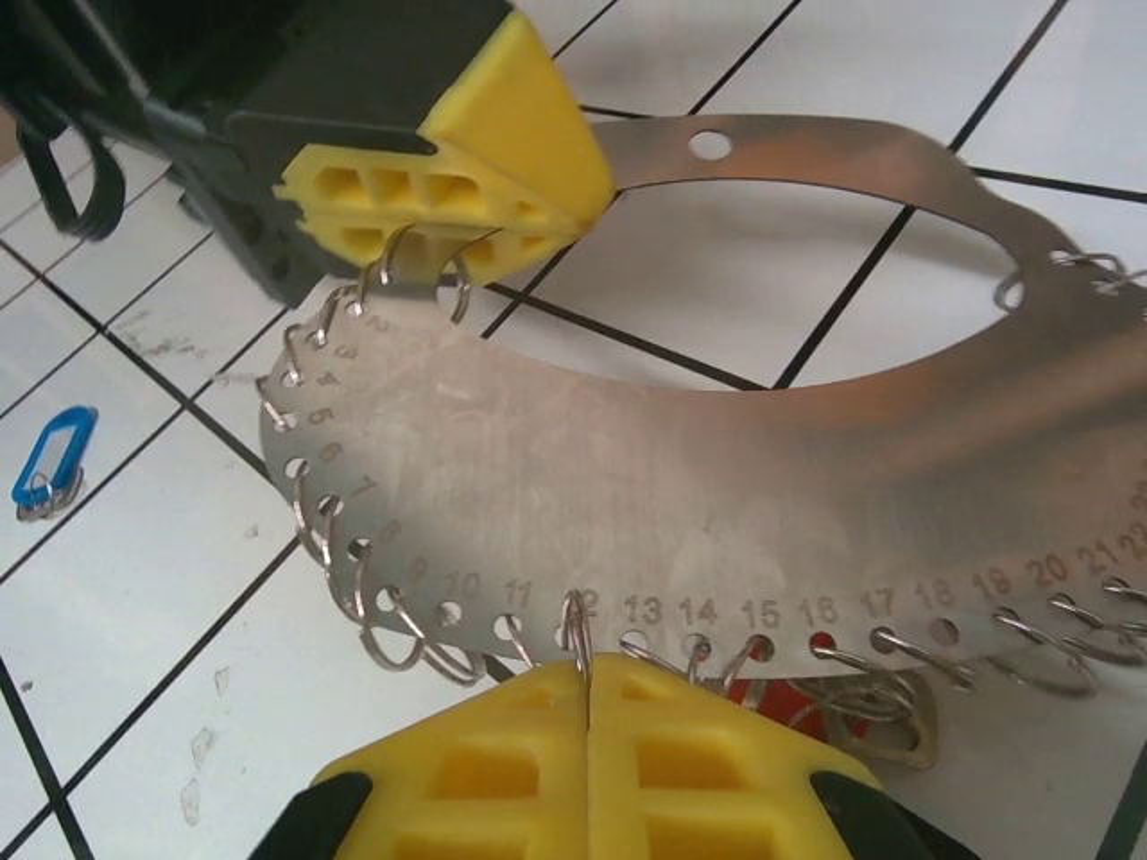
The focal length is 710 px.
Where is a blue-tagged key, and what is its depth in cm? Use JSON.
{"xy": [45, 488], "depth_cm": 26.9}
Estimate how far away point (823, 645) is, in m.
0.110
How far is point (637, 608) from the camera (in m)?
0.113
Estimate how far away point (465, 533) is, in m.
0.120
